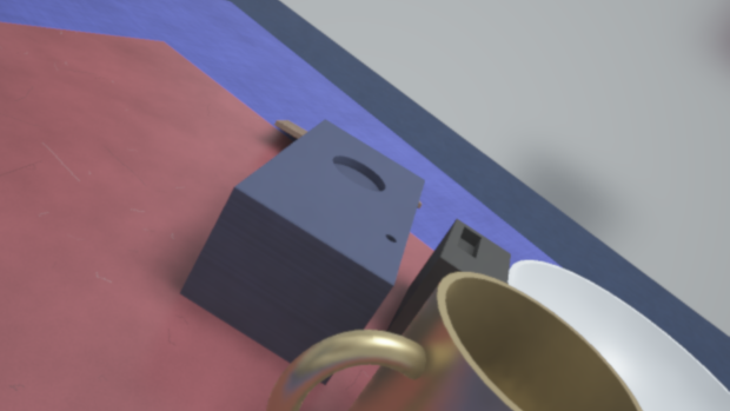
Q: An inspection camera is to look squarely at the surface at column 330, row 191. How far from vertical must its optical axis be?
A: Approx. 0°
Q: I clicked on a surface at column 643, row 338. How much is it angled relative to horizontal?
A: Approx. 59°
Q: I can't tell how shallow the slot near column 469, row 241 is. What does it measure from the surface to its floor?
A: Approx. 0.008 m
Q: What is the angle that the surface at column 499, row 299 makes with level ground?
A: Approx. 90°
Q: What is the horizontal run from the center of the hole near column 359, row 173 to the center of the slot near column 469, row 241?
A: Approx. 0.074 m
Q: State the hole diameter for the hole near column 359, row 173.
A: Approx. 0.034 m
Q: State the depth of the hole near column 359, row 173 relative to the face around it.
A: Approx. 0.006 m
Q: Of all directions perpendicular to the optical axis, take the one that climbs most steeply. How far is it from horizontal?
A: Approx. 68°
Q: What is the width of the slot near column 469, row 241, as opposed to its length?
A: Approx. 0.012 m
